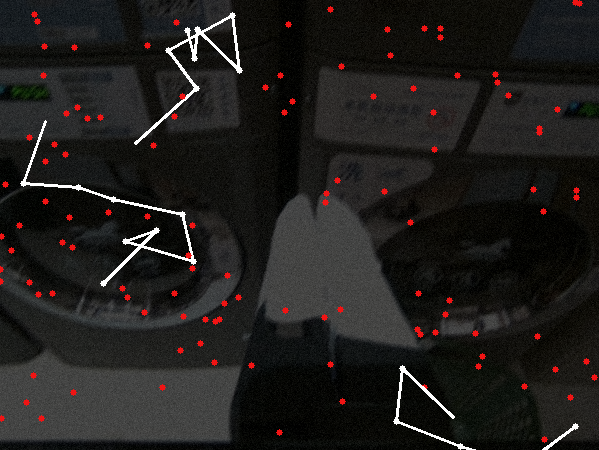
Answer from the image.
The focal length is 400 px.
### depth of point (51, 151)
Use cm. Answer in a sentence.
The depth of point (51, 151) is 56.4 cm.

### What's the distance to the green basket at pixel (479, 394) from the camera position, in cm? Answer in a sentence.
The green basket at pixel (479, 394) appears at a camera distance of 102.2 cm.

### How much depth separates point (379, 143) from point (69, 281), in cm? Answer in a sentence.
The additional distance from the camera to point (69, 281), beyond point (379, 143), is 28.5 cm.

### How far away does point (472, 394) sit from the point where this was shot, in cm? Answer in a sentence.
From the lens, point (472, 394) is about 104.0 cm away.

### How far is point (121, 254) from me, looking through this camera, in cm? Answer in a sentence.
Looking through the camera, point (121, 254) is about 77.4 cm away.

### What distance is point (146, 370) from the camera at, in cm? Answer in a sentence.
Point (146, 370) sits 119.6 cm from the camera.

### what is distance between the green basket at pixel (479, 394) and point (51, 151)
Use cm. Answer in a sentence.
Between the green basket at pixel (479, 394) and point (51, 151), the distance is 106.1 cm.

